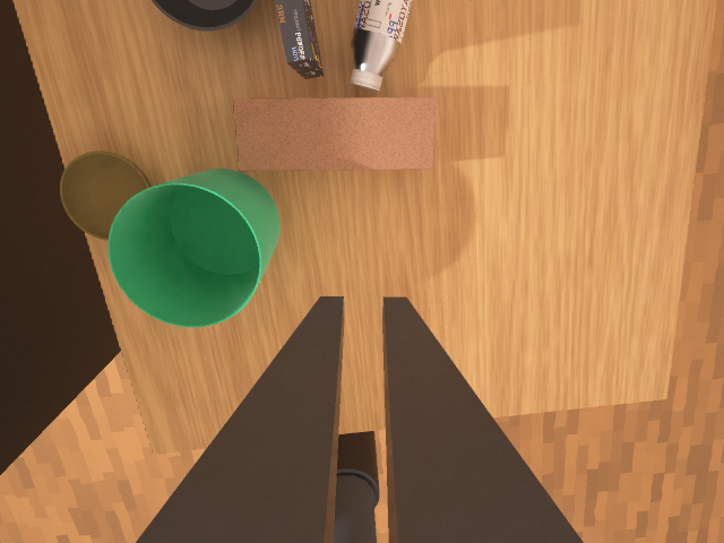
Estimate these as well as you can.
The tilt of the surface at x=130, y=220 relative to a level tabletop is 89 deg.
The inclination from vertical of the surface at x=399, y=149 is 90 deg.
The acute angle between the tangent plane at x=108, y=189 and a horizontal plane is 0 deg.
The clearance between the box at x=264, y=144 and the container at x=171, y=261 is 1 centimetre.
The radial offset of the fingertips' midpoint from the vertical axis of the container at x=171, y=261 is 16 centimetres.
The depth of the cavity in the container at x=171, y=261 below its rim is 13 centimetres.
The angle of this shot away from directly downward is 19 deg.
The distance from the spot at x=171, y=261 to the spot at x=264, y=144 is 16 centimetres.
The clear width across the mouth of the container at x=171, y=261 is 12 centimetres.
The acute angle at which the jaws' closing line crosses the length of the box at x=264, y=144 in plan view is 1 deg.
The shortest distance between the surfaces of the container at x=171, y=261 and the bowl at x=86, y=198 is 1 centimetre.
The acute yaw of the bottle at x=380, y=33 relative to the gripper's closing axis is 76 deg.
